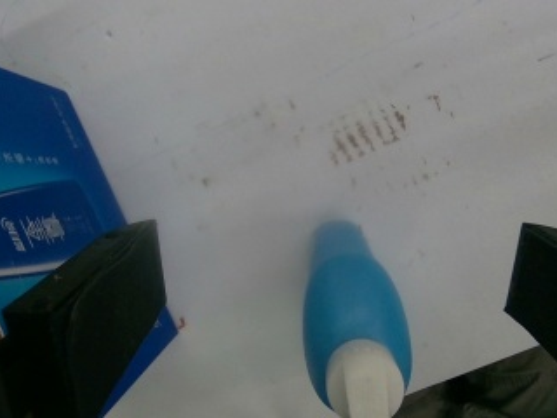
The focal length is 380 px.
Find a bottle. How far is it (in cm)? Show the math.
Location: (355, 326)
Edge pixels: (304, 324), (404, 315)
Span in pixels = sqrt((404 - 304)**2 + (324 - 315)**2) = 100 px
Physical span ~ 5.0 cm
Distance from the camera = focal length * physical span / span in pixels = 380 * 5.0 / 100 = 19.0 cm
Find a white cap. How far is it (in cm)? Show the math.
Location: (364, 373)
Edge pixels: (328, 378), (401, 378)
Span in pixels = 401 - 328 = 73 px
Physical span ~ 3.0 cm
Distance from the camera = focal length * physical span / span in pixels = 380 * 3.0 / 73 = 15.6 cm
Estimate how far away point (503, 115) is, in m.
0.324
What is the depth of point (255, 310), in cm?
35.3
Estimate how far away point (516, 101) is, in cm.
32.3
